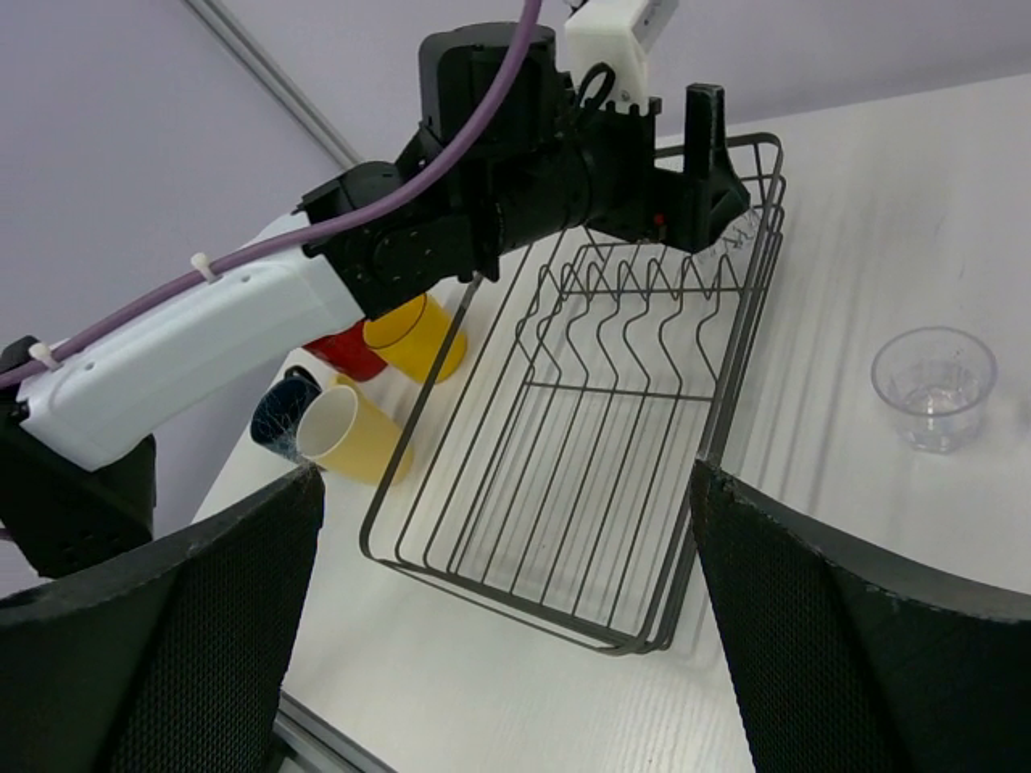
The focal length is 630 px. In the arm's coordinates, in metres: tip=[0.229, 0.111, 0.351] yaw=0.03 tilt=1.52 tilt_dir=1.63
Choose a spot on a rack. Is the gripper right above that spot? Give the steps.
Rack: pixel (542, 511)
Going straight down, the gripper lands at: (792, 706)
Error right in the image ≈ -0.165 m
Error up in the image ≈ 0.171 m
Image right, in the arm's axes = (cos(yaw), sin(yaw)) = (cos(0.03), sin(0.03)) = (1.000, 0.030)
Image up, in the arm's axes = (-sin(yaw), cos(yaw)) = (-0.030, 1.000)
Move = error right × image right + error up × image up = -0.165 × (1.000, 0.030) + 0.171 × (-0.030, 1.000) = (-0.170, 0.166) m
Goal = tip + move = (0.229, 0.111) + (-0.170, 0.166) = (0.059, 0.277) m
Length of the move = √((-0.170)² + 0.166²) = 0.238 m
Lined up (within 0.02 m)? 0.238 ≥ 0.02, so no
